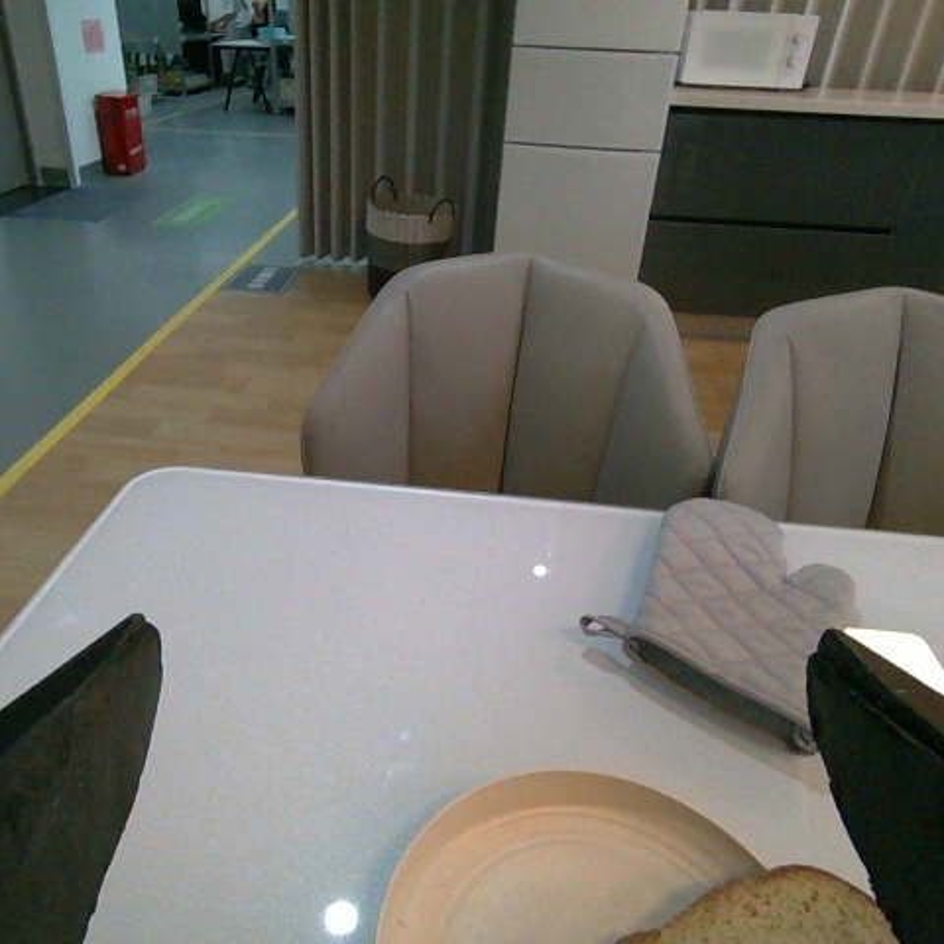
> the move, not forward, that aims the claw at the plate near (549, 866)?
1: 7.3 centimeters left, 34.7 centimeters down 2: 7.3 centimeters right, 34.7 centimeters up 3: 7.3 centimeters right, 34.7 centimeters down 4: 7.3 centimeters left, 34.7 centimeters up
3
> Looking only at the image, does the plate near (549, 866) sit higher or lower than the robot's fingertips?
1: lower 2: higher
1
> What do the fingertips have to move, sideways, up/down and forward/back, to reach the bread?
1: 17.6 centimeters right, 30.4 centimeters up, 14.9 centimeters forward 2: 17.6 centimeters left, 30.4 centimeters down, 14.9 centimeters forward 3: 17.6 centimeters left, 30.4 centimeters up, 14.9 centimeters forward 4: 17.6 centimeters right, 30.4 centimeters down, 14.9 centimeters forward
4
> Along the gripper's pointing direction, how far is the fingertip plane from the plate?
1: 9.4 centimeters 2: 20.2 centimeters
2
